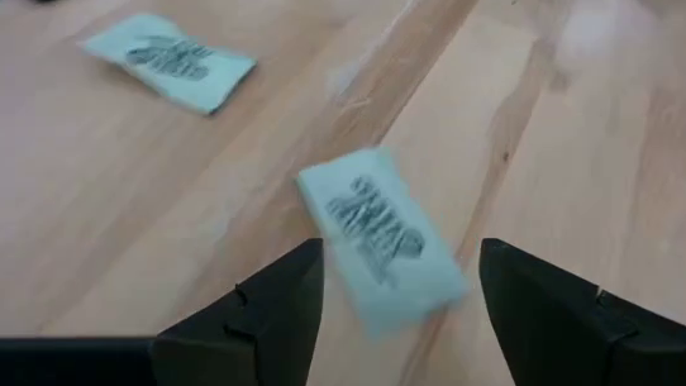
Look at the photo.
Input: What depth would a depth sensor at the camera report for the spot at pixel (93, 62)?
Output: 0.171 m
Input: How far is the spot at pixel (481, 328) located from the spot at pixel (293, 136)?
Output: 0.093 m
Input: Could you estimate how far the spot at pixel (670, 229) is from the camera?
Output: 0.142 m
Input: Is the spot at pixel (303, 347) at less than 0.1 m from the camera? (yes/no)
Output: yes
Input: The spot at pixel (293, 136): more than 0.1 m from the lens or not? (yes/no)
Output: yes
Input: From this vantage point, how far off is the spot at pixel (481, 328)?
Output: 0.121 m
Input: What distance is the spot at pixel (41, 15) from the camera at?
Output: 0.184 m
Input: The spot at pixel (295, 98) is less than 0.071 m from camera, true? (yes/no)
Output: no
